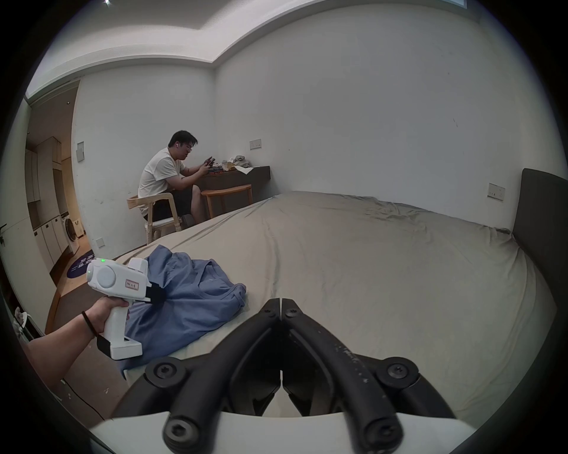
Measured from the camera, the spot at pixel (236, 160) is 1.7 meters away.
Seen from the camera, the spot at pixel (188, 130) lies at a depth of 1.7 meters.
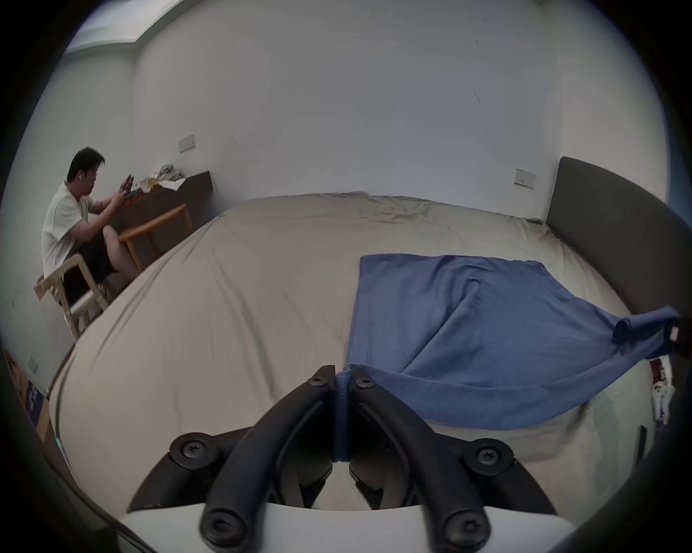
Measured from the camera, the spot at pixel (225, 220) is 0.9 meters away.
Seen from the camera, the spot at pixel (382, 252) lies at a depth of 0.6 meters.
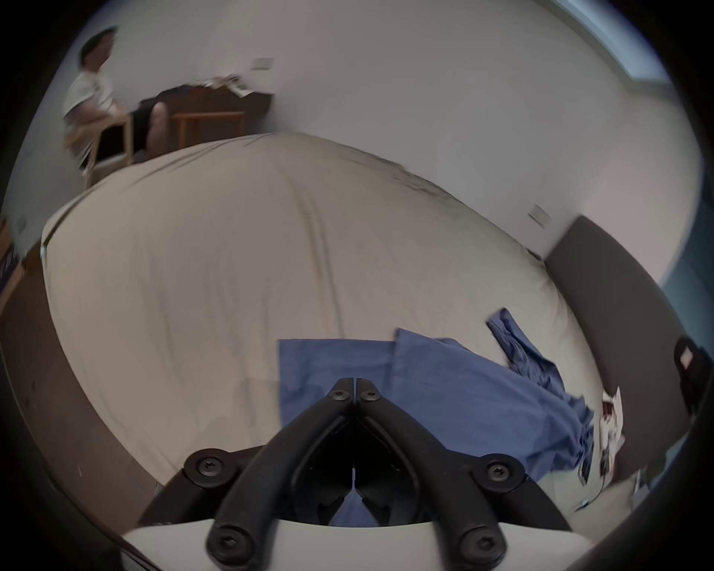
Measured from the camera, the spot at pixel (269, 121) is 1.1 meters away.
Seen from the camera, the spot at pixel (287, 180) lies at a depth of 0.5 meters.
